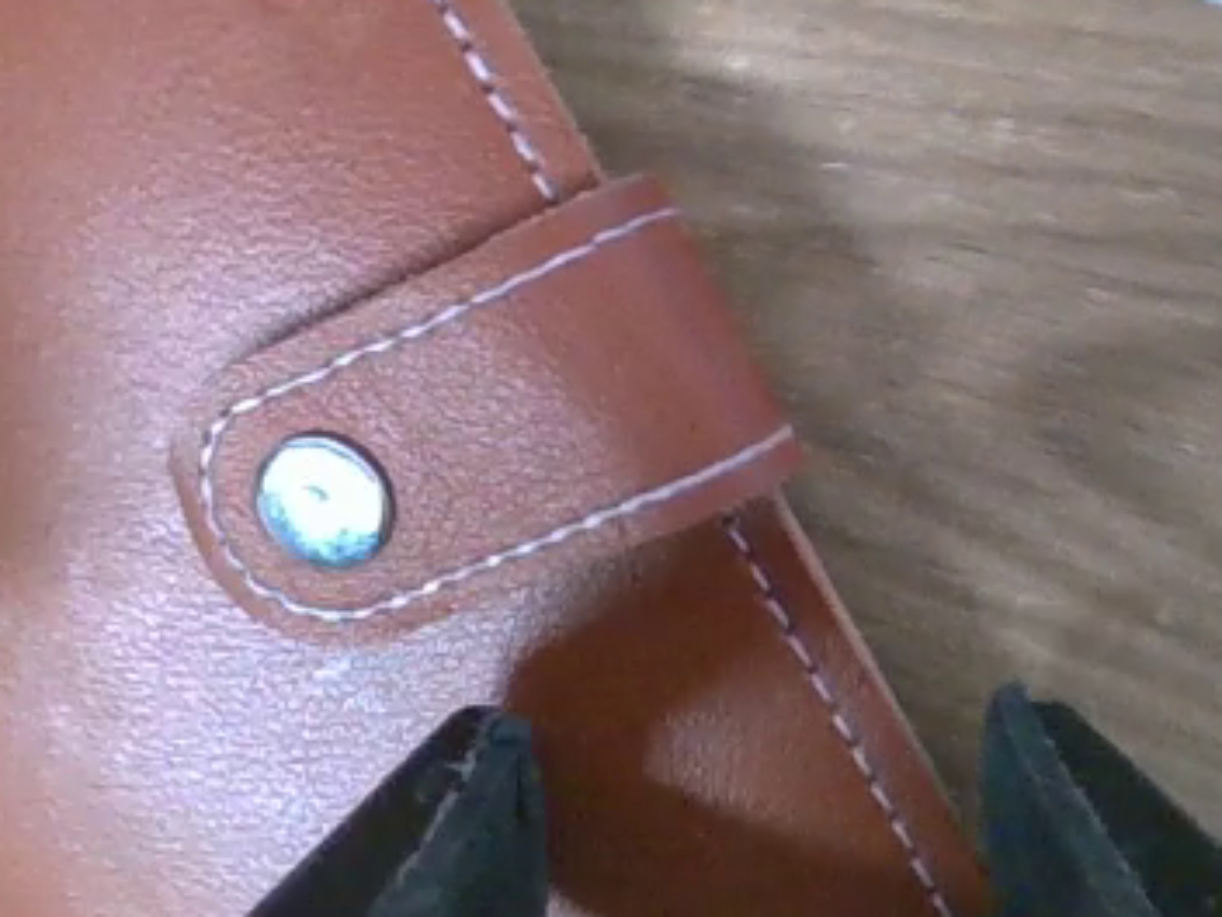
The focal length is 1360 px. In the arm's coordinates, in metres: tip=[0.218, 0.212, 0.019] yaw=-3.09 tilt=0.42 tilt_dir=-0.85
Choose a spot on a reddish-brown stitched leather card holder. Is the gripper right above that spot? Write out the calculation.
Reddish-brown stitched leather card holder: at (133, 154)
Going straight down, the gripper lands at: (765, 781)
Error right in the image: about -0.042 m
Error up in the image: about 0.045 m
Image right, in the arm's axes = (cos(yaw), sin(yaw)) = (cos(-3.09), sin(-3.09)) = (-0.999, -0.052)
Image up, in the arm's axes = (-sin(yaw), cos(yaw)) = (0.052, -0.999)
Move = error right * image right + error up * image up = -0.042 * (-0.999, -0.052) + 0.045 * (0.052, -0.999) = (0.044, -0.043) m
Target = tip + move = (0.218, 0.212) + (0.044, -0.043) = (0.262, 0.169) m
Distance to move = sqrt(0.044^2 + (-0.043)^2) = 0.062 m
Lined up (within 0.02 m)? 0.062 >= 0.02, so no
